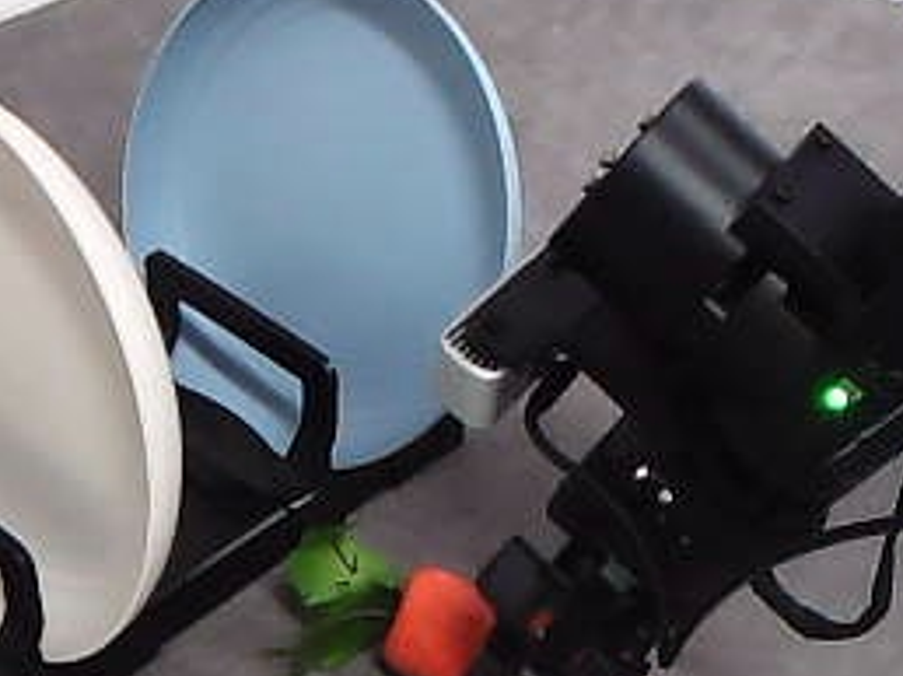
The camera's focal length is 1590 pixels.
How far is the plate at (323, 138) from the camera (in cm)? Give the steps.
True span ≈ 14.4 cm
Opposite edges: (231, 288), (478, 56)
Span in pixels = √((478 - 231)² + (288 - 56)²) = 339 px
Depth = focal length × true span / span in pixels = 1590 × 14.4 / 339 = 67.5 cm
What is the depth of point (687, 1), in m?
1.003
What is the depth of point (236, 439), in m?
0.654
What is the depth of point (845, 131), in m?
0.898
